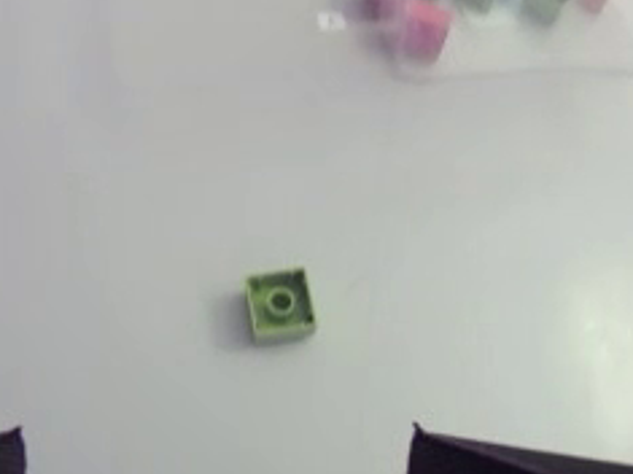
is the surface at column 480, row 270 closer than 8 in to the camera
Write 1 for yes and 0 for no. 0
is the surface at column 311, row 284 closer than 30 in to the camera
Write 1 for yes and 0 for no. 1
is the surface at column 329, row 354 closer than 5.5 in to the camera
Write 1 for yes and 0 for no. 0
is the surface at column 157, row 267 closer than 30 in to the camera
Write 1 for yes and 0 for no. 1
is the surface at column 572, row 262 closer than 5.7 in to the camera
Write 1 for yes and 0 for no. 0
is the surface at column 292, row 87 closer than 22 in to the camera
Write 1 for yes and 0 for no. 1
